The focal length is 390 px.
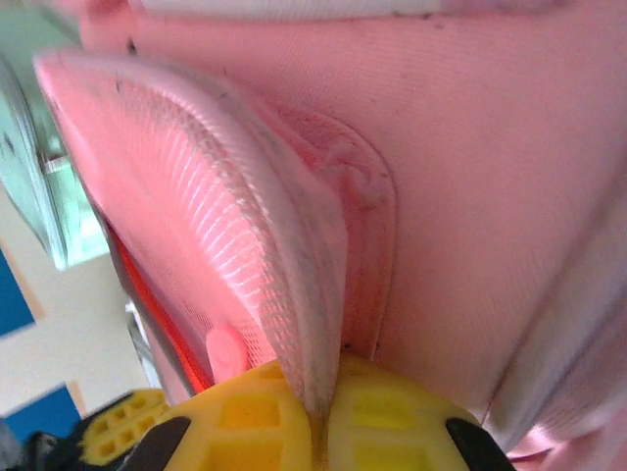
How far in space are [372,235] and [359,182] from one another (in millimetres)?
12

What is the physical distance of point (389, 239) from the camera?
8.7cm

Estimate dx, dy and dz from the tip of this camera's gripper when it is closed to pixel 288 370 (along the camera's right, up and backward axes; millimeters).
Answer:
(-6, 7, 19)

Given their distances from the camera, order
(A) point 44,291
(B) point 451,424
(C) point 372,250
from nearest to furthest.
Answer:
(B) point 451,424
(C) point 372,250
(A) point 44,291

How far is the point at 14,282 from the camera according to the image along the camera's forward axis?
584mm

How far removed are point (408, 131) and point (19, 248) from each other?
0.69 meters

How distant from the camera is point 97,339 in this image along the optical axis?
69.3cm

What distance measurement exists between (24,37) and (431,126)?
465mm

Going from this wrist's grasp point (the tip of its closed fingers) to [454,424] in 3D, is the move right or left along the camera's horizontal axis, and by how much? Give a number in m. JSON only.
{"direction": "right", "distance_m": 0.021}

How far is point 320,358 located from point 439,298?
1.19 inches

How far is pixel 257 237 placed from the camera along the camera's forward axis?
7.5cm

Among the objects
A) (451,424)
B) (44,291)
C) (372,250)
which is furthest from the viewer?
(44,291)

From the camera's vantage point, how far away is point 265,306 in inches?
3.00

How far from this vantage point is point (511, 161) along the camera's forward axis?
0.221 feet

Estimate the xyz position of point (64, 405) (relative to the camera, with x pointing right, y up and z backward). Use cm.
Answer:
(-43.9, -30.1, -67.5)

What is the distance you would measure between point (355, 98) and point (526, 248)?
4.6 cm

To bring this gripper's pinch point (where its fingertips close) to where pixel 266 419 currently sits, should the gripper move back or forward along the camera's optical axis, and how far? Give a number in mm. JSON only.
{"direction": "back", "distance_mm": 24}

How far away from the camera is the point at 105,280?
0.68 m

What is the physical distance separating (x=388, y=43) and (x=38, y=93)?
0.39 metres

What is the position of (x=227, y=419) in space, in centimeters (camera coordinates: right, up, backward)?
(-1.4, -3.2, -6.6)

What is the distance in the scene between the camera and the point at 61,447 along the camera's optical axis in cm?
23.6

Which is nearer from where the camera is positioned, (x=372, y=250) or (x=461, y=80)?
(x=461, y=80)

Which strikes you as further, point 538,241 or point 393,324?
point 393,324

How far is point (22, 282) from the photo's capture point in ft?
1.94

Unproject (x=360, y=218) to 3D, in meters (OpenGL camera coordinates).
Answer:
(0.011, 0.004, -0.087)

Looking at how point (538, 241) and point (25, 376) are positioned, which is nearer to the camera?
point (538, 241)

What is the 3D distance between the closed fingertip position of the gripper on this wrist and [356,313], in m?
0.02
